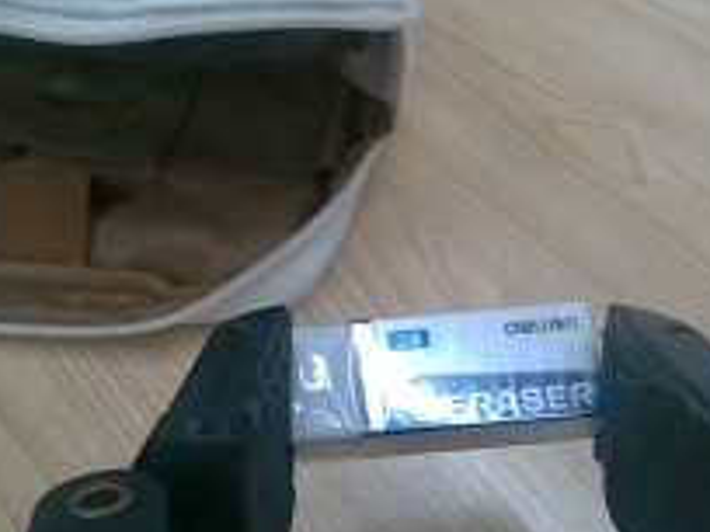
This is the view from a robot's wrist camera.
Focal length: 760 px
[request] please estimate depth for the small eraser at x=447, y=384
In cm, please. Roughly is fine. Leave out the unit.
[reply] 9
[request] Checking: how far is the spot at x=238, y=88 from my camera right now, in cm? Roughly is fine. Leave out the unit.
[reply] 20
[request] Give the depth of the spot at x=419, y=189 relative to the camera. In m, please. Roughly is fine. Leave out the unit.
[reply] 0.20
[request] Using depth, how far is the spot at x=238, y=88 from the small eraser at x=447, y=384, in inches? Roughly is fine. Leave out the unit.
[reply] 5
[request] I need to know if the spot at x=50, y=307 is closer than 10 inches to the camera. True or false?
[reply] True
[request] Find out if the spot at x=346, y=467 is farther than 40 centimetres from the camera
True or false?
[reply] False
